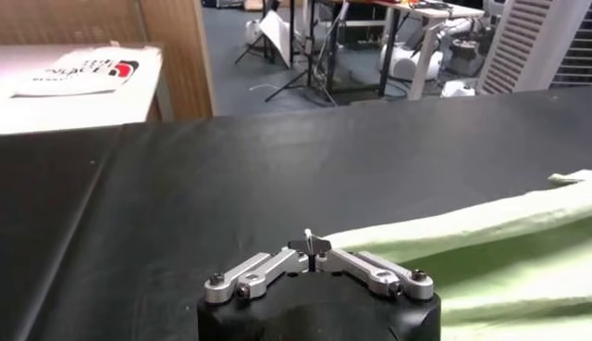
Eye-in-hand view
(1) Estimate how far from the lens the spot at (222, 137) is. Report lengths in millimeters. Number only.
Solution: 518
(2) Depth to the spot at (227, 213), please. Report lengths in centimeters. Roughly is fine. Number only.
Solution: 38
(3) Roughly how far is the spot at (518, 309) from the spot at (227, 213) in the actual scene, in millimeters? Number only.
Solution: 313
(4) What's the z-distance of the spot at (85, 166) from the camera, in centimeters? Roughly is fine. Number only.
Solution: 44
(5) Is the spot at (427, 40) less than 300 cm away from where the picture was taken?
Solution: Yes.
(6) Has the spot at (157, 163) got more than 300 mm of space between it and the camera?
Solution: Yes.
